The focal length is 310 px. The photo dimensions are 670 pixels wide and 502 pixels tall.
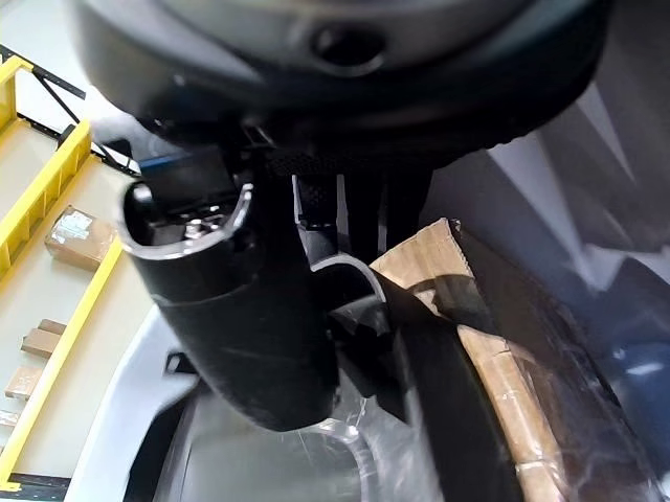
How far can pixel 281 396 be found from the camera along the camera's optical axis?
77 millimetres

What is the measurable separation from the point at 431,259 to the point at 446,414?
1.83 inches

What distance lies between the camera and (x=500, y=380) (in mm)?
78

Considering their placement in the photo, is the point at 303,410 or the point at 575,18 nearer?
the point at 575,18

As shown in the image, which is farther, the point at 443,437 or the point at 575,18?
the point at 443,437

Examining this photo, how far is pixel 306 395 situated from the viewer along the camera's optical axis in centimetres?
7.8

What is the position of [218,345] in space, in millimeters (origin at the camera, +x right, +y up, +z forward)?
(-24, -18, 66)

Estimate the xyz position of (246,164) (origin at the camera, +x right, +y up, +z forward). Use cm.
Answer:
(-1.6, 1.8, 6.0)

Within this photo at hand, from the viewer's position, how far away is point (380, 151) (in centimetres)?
6.0

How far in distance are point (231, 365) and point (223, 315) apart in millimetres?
14

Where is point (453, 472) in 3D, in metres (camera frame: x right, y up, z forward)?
(0.025, -0.044, 0.065)

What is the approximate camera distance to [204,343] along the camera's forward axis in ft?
0.215

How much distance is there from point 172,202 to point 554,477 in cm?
9.8

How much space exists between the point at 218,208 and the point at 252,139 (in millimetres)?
15

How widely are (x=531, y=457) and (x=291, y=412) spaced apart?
0.056 m

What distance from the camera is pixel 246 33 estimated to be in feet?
0.142

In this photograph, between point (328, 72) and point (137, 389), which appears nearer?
point (328, 72)

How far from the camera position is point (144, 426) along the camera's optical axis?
0.265ft

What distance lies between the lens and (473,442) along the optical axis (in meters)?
0.071

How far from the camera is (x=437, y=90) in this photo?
0.158 ft

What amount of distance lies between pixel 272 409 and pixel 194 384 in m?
0.023
